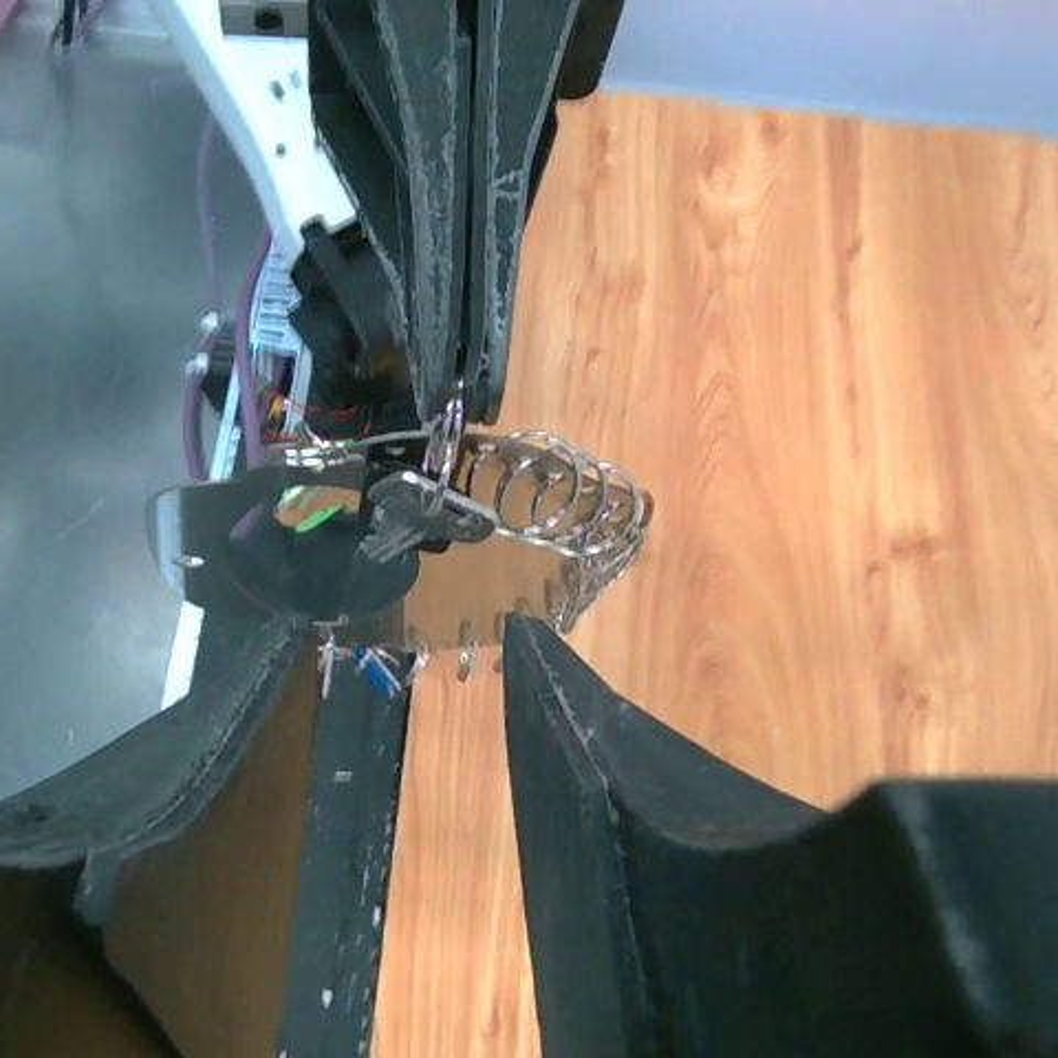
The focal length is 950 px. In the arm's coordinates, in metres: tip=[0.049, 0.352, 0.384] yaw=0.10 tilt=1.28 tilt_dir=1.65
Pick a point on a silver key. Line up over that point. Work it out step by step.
Silver key: at (406, 494)
Where the gripper would land: (369, 838)
Offset right in the image ~ 0.005 m
Offset up in the image ~ 0.030 m
Image right, in the arm's axes = (cos(yaw), sin(yaw)) = (cos(0.10), sin(0.10)) = (0.995, 0.100)
Image up, in the arm's axes = (-sin(yaw), cos(yaw)) = (-0.100, 0.995)
Move = offset right * image right + offset up * image up = 0.005 * (0.995, 0.100) + 0.030 * (-0.100, 0.995) = (0.002, 0.030) m
New position = tip + move = (0.049, 0.352) + (0.002, 0.030) = (0.051, 0.382) m
Length of the move = sqrt(0.002**2 + 0.030**2) = 0.030 m
Lined up before moving (within 0.02 m)? 0.030 >= 0.02, so no
